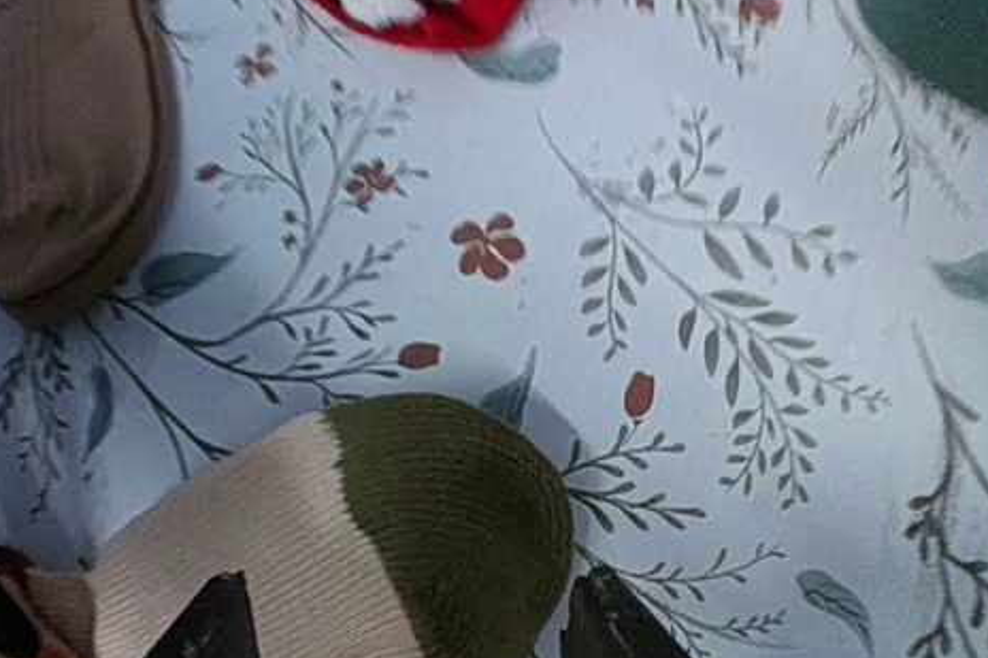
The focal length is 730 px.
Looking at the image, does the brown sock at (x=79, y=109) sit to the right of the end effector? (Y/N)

N.

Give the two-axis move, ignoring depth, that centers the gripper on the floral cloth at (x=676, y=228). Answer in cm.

Move 5.9 cm to the right and 2.3 cm up.

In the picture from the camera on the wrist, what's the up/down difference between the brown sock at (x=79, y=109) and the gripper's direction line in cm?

3.1 cm up in the wrist view.

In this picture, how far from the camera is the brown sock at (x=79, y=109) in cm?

21.8 cm.

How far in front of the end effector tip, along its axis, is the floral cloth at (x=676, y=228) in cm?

Around 7.5 cm forward.

